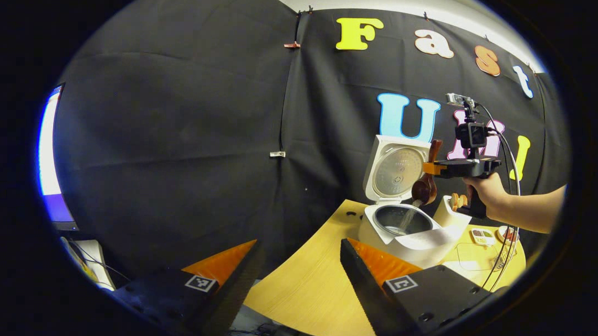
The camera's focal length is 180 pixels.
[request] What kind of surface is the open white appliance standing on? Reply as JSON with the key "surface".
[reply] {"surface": "light wooden table"}
[request] How far back from the lens is the brown wooden spoon seen at (x=425, y=183)? No need to be exact. Answer in a sentence.
[reply] The depth is 41 cm.
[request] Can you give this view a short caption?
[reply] Open white appliance and hand-held gripper
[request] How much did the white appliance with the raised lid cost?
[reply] I can't tell its price from what I see.
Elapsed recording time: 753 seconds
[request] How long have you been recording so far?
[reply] 753 seconds
[request] i need the depth for the wooden table seen at (x=310, y=285)
No need to be exact. Answer in a sentence.
[reply] It's 37 cm away.
